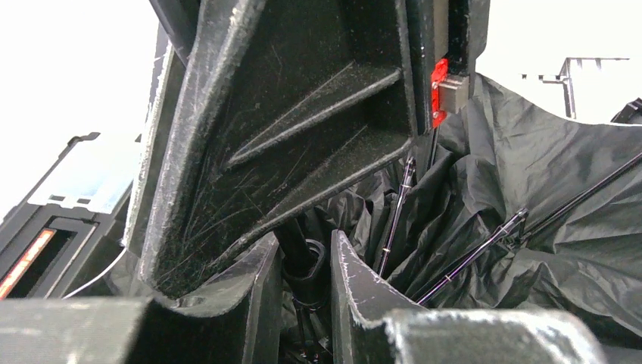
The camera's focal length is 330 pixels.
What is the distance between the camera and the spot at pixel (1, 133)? Its depth is about 41.9 centimetres.
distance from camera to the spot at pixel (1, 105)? The depth is 41.4 centimetres.
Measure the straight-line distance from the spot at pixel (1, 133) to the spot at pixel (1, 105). Straight line: 3.6 centimetres.
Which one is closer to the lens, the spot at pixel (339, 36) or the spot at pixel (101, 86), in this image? The spot at pixel (339, 36) is nearer.
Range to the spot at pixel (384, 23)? Somewhere near 7.3 centimetres.
